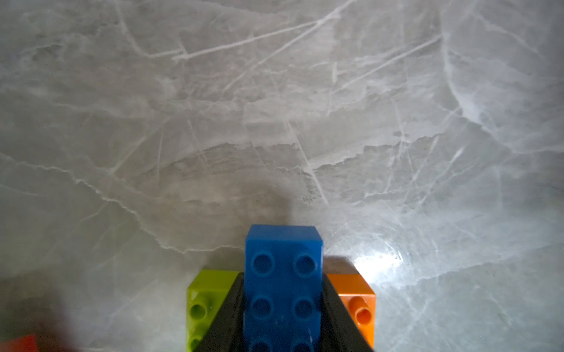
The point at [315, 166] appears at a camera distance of 4.6 in.
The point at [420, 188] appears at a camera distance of 4.6 in.
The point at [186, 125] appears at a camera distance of 4.5 in.
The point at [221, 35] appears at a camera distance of 4.4 in.
